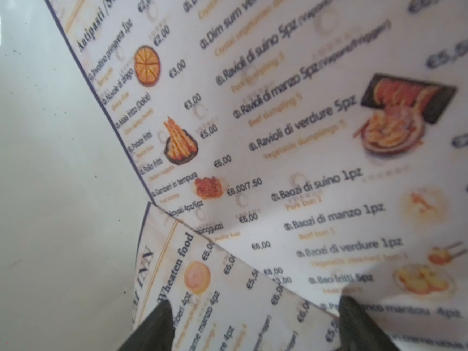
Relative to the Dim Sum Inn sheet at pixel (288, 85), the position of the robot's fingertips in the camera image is lower.
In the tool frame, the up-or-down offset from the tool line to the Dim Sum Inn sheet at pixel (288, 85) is 78 mm up.
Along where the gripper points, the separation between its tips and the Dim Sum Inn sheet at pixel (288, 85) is 15 mm.
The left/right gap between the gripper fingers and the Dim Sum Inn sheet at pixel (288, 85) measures 8 mm to the right.
